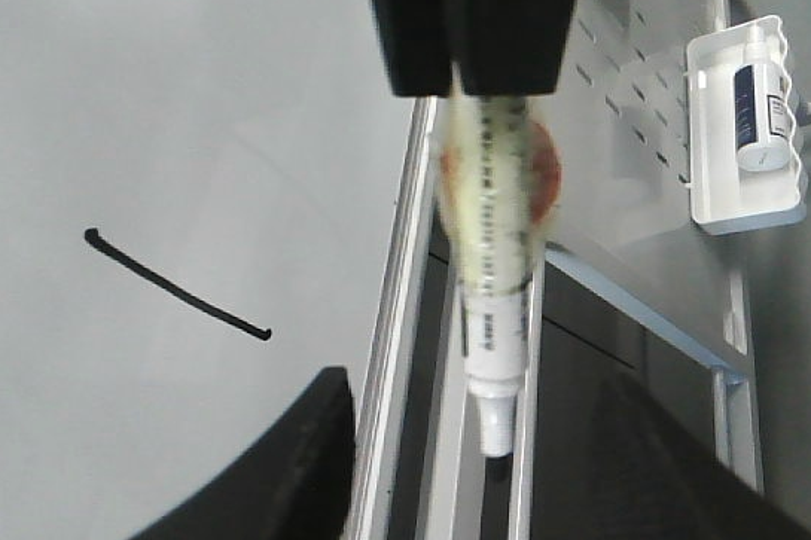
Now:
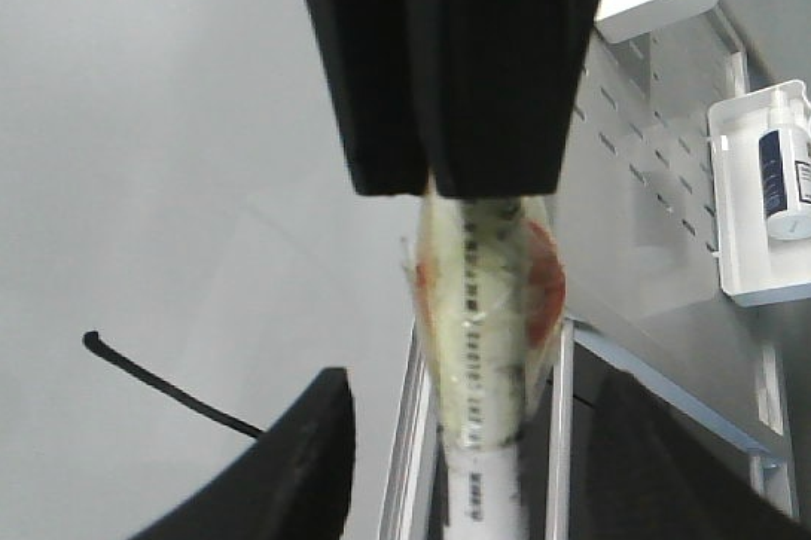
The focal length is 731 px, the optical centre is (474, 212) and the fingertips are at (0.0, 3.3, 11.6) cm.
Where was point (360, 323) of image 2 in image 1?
[342, 244]
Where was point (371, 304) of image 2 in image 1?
[352, 226]
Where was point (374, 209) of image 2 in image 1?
[356, 138]
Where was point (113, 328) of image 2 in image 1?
[111, 228]
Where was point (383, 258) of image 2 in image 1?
[364, 184]
